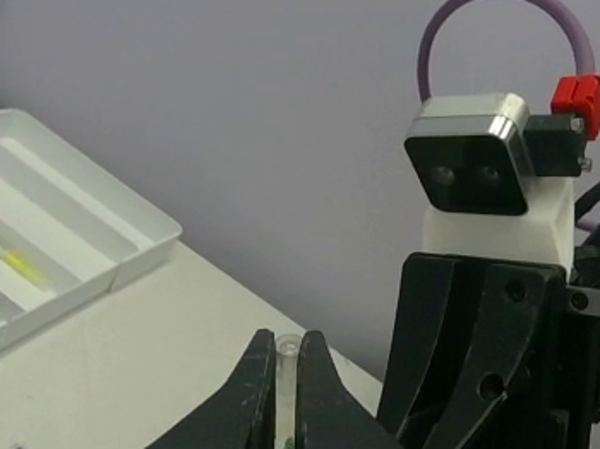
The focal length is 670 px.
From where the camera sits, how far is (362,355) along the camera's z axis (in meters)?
0.89

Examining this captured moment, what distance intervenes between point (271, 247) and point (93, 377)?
13.65 inches

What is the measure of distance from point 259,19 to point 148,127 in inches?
8.30

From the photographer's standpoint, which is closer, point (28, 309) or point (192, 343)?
point (28, 309)

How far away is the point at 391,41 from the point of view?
778 mm

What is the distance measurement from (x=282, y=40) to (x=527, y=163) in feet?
2.06

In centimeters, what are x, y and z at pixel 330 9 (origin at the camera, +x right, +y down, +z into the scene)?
(3.5, -24.9, 79.2)

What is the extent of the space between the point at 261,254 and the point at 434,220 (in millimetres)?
647

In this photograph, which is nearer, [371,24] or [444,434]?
[444,434]

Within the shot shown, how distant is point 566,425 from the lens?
0.739 feet

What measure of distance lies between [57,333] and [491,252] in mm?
487

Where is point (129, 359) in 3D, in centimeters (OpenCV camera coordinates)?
(-16.4, 13.0, 64.1)

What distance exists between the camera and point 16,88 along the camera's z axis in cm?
95.7

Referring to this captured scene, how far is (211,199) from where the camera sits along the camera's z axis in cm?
90.2

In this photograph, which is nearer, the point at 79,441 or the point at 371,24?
the point at 79,441

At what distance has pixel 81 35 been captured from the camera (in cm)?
90.5

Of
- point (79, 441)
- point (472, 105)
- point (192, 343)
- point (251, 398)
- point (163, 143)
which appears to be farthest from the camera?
point (163, 143)

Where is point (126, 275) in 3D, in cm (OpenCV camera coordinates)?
(-18.7, 5.5, 72.5)

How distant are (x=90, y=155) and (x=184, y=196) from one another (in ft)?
0.50

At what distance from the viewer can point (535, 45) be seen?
730 mm

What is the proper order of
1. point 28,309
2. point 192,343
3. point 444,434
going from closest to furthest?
point 444,434, point 28,309, point 192,343

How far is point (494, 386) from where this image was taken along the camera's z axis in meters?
0.21

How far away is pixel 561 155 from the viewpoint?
22.9 centimetres
